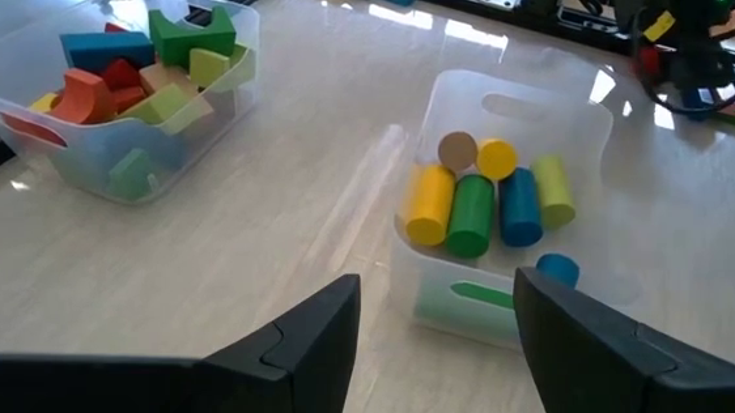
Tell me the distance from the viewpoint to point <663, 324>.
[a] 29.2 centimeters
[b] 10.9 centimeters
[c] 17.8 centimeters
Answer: [a] 29.2 centimeters
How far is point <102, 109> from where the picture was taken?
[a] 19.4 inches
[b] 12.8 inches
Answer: [b] 12.8 inches
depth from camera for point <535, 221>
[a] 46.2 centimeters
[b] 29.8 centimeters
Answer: [b] 29.8 centimeters
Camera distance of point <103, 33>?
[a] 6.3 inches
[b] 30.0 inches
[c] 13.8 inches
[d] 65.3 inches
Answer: [c] 13.8 inches
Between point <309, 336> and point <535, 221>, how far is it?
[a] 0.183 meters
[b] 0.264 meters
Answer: [b] 0.264 meters
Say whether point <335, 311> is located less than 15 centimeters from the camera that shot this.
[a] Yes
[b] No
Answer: [a] Yes
